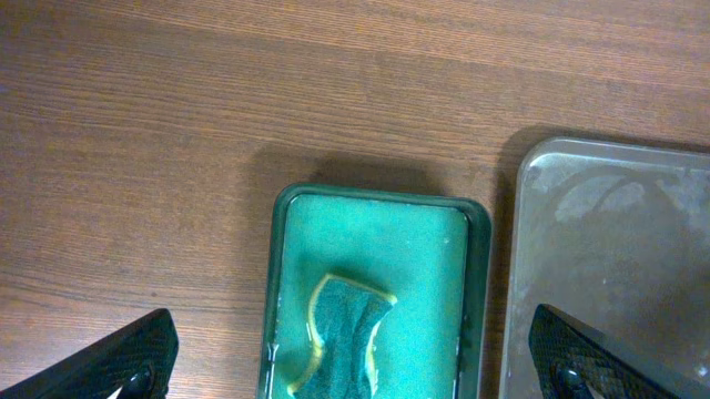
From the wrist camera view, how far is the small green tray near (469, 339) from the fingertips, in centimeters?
27.0cm
